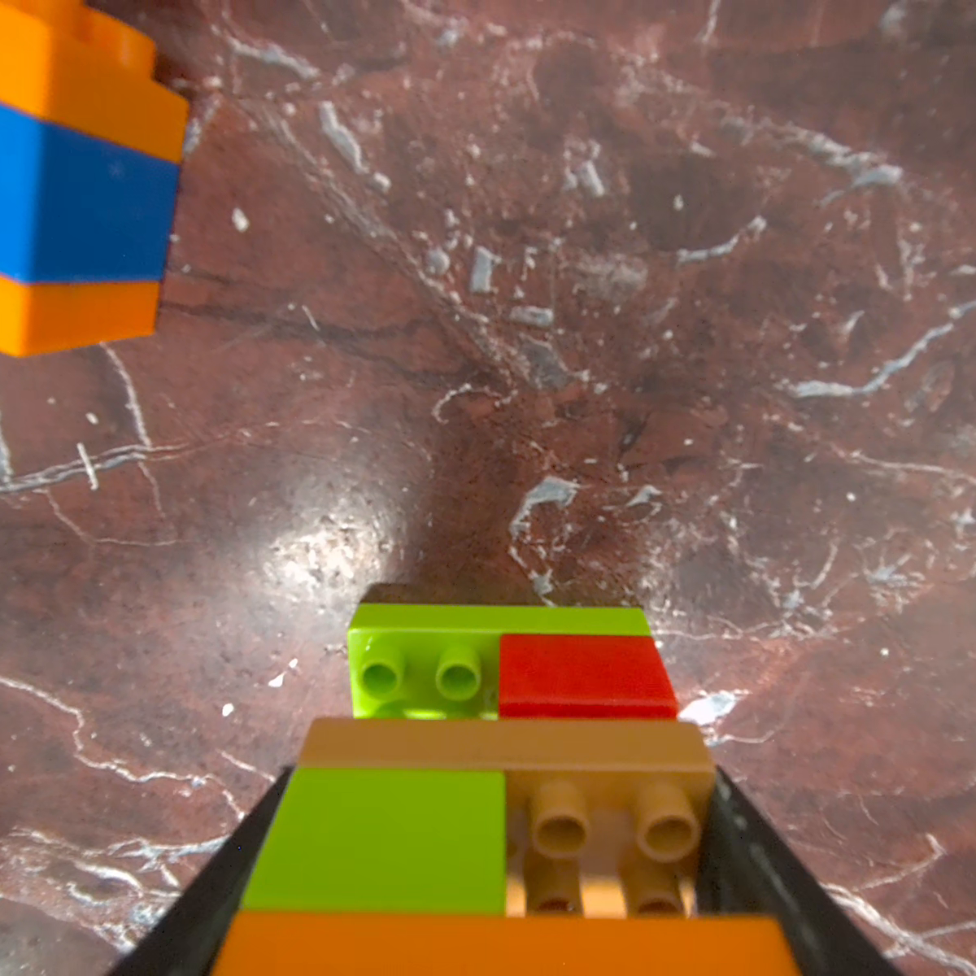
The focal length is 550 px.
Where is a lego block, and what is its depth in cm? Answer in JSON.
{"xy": [377, 838], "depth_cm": 7.2}
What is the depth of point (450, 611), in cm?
11.8
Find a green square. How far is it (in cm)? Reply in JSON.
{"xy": [421, 652], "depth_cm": 11.3}
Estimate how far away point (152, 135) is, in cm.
8.6
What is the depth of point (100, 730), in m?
0.14
